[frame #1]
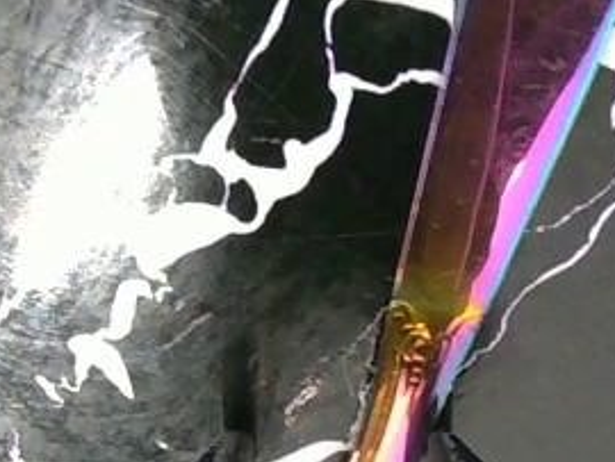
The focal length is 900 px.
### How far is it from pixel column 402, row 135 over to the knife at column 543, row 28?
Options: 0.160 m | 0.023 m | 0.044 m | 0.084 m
0.023 m

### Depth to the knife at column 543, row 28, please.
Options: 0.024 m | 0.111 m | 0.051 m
0.111 m

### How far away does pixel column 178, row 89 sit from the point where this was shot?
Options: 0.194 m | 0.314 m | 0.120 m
0.120 m

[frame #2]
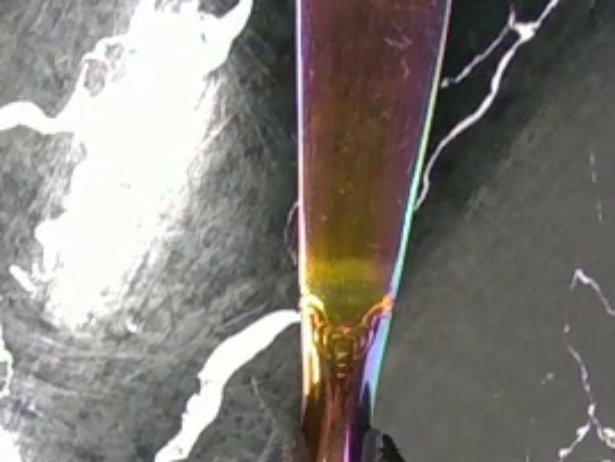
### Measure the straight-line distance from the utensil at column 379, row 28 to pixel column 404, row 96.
0.009 m

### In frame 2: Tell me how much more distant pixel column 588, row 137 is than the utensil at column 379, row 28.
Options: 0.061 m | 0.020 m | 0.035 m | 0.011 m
0.035 m

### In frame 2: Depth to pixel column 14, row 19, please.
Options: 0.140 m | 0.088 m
0.140 m

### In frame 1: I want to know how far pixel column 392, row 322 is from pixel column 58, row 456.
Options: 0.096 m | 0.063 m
0.063 m

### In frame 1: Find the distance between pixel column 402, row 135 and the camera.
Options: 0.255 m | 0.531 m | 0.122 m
0.122 m

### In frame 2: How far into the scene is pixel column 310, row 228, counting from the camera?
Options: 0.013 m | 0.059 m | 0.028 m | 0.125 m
0.125 m

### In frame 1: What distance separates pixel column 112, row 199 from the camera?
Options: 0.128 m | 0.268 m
0.128 m

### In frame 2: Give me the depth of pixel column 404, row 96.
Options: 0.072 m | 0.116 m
0.116 m

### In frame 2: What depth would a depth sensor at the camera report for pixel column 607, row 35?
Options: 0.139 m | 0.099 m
0.139 m

